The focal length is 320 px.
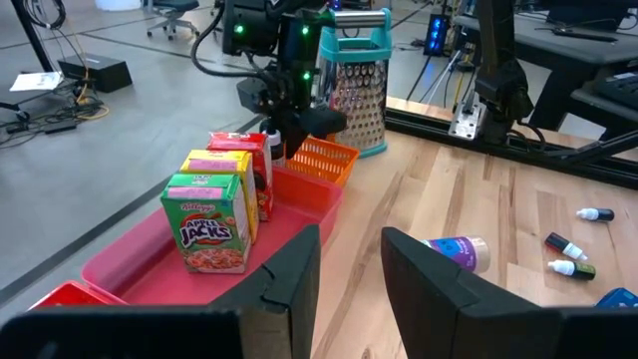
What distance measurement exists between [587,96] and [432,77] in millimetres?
2797

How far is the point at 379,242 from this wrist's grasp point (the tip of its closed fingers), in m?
0.351

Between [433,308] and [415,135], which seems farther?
[415,135]

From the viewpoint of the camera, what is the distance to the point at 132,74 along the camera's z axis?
3.182 meters

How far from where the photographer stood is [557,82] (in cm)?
80.6

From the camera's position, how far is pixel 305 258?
7.9 cm

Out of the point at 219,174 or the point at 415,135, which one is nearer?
the point at 219,174

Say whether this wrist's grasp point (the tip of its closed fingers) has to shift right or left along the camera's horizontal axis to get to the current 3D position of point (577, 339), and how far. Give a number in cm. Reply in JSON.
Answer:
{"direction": "right", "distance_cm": 1.9}

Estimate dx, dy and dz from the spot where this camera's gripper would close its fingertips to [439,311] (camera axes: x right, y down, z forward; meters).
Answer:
(0.014, 0.007, -0.044)

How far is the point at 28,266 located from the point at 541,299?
6.173 ft

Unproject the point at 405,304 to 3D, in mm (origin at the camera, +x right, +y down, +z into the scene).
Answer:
(22, 32, 84)

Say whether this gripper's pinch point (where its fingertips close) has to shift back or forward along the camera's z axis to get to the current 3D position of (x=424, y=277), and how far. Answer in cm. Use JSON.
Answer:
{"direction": "back", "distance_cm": 3.8}

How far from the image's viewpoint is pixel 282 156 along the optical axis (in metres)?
0.496

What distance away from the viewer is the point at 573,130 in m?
0.823

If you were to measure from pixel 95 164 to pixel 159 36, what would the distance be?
2946 millimetres

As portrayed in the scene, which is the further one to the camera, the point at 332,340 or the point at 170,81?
the point at 170,81

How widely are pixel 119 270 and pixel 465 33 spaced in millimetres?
1078

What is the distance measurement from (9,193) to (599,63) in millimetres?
2616

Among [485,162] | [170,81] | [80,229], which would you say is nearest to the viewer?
[485,162]

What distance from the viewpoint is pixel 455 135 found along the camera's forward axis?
2.126ft

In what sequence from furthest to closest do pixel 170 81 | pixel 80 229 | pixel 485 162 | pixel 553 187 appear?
1. pixel 170 81
2. pixel 80 229
3. pixel 485 162
4. pixel 553 187

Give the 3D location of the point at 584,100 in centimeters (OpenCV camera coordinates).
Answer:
(61.6, -19.4, 74.8)

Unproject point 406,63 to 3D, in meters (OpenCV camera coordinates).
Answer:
(0.972, -1.377, 3.706)

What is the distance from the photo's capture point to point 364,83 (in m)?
0.545

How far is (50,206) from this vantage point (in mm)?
1711

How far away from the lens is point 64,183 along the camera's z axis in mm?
1861

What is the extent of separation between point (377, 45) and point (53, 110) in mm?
2981
